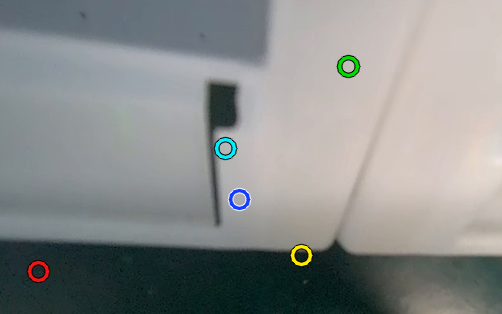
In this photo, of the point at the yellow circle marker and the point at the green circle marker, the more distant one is the point at the yellow circle marker.
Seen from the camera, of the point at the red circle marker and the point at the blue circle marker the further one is the point at the red circle marker.
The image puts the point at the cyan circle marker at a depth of 2.2 in.
